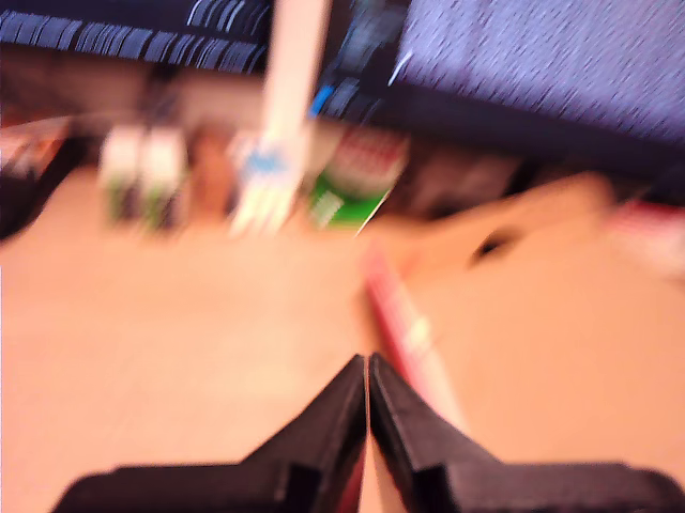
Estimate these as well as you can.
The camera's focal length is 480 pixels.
the surface at (369, 198) depth from viewpoint = 0.572 m.
the surface at (267, 130) depth = 0.584 m.
measured distance the surface at (314, 463) to the surface at (369, 198) = 0.507 m.
the surface at (314, 463) vs the surface at (468, 30) farther = The surface at (468, 30).
camera range to the surface at (165, 403) = 0.295 m.
distance from the surface at (267, 130) to the surface at (165, 403) = 0.380 m.
